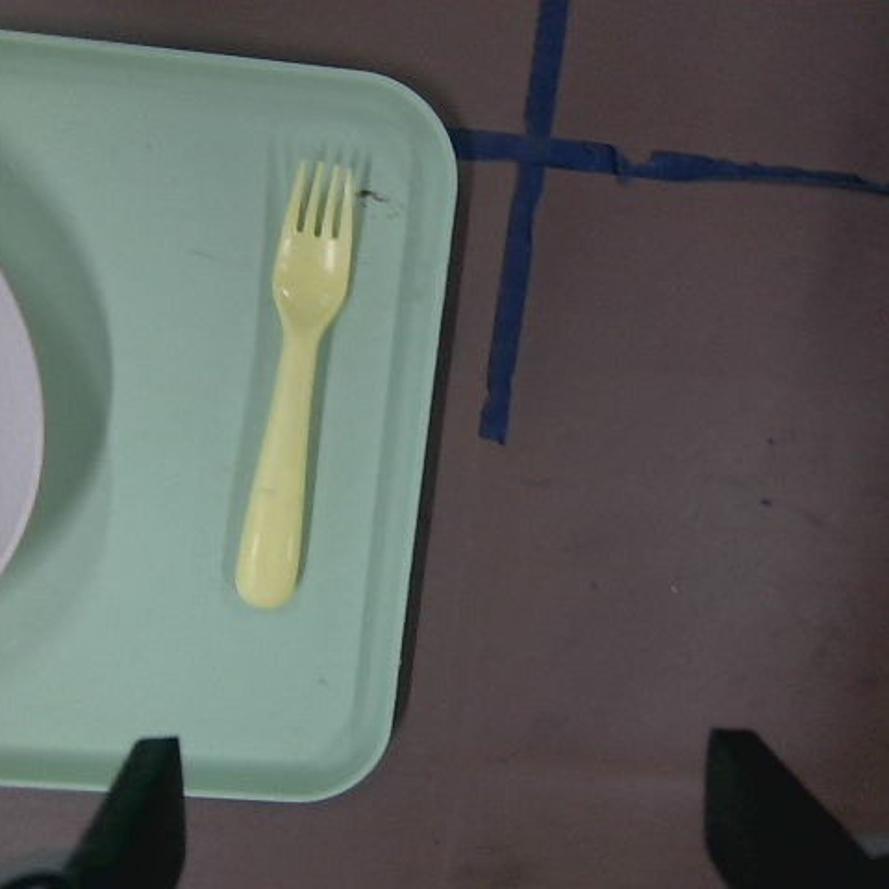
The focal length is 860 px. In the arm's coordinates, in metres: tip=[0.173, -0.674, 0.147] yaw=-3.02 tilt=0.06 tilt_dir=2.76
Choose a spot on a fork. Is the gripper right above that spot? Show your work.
Fork: at (293, 426)
Spot straight below the gripper: (384, 537)
Offset right in the picture ≈ -0.032 m
Offset up in the picture ≈ 0.044 m
Picture right, in the arm's axes = (cos(yaw), sin(yaw)) = (cos(-3.02), sin(-3.02)) = (-0.993, -0.121)
Picture up, in the arm's axes = (-sin(yaw), cos(yaw)) = (0.121, -0.993)
Move = offset right × picture right + offset up × picture up = -0.032 × (-0.993, -0.121) + 0.044 × (0.121, -0.993) = (0.037, -0.040) m
New position = tip + move = (0.173, -0.674) + (0.037, -0.040) = (0.210, -0.714) m
Distance to move = √(0.037² + (-0.040)²) = 0.054 m
Lined up (within 0.02 m)? 0.054 ≥ 0.02, so no
